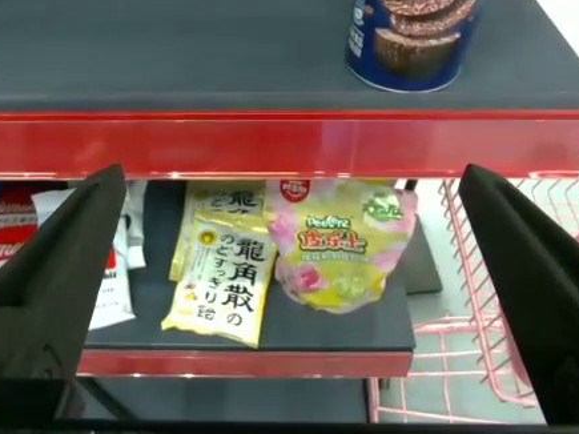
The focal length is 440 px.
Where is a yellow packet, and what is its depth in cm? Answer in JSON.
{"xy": [221, 288], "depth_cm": 60.1}
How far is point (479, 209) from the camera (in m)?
0.116
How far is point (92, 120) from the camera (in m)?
0.247
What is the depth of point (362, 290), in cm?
56.8
